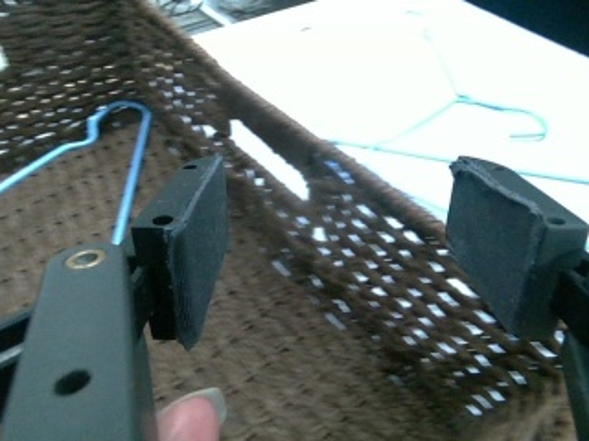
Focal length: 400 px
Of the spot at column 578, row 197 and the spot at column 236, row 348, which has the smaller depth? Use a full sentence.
Between the spot at column 236, row 348 and the spot at column 578, row 197, the nearer to the camera turns out to be the spot at column 236, row 348.

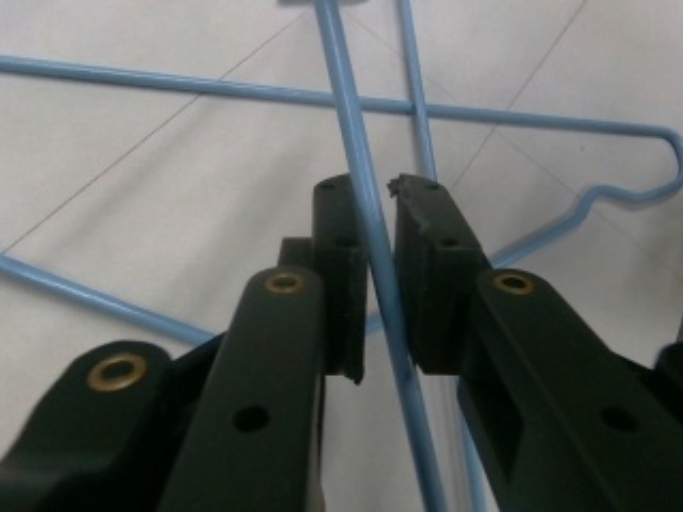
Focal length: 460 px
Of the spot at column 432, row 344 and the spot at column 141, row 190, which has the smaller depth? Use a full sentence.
Between the spot at column 141, row 190 and the spot at column 432, row 344, the nearer to the camera turns out to be the spot at column 432, row 344.

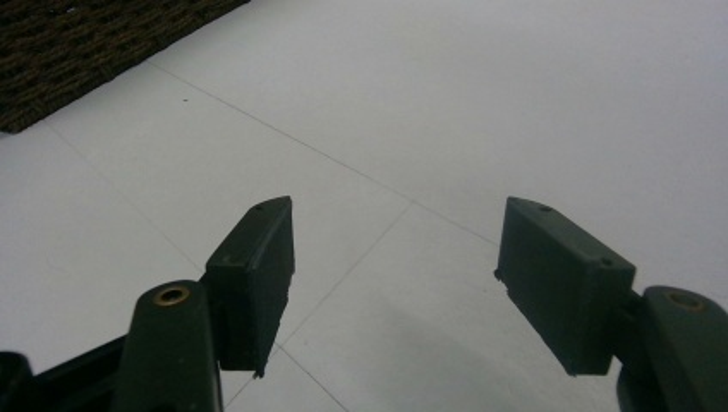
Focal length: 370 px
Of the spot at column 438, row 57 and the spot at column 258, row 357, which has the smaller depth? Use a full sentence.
Between the spot at column 258, row 357 and the spot at column 438, row 57, the nearer to the camera turns out to be the spot at column 258, row 357.

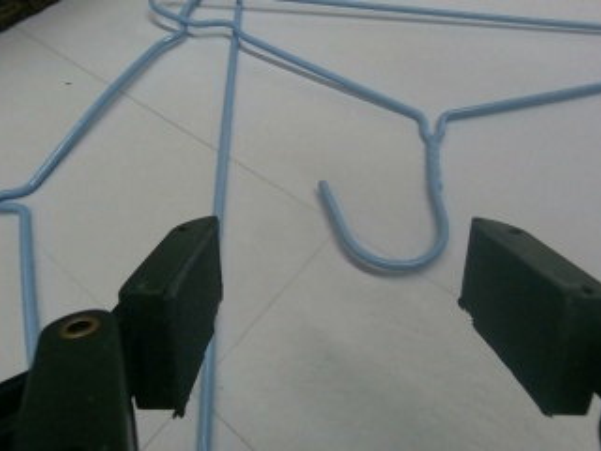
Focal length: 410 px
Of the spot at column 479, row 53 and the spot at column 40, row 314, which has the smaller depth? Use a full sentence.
Between the spot at column 40, row 314 and the spot at column 479, row 53, the nearer to the camera turns out to be the spot at column 40, row 314.

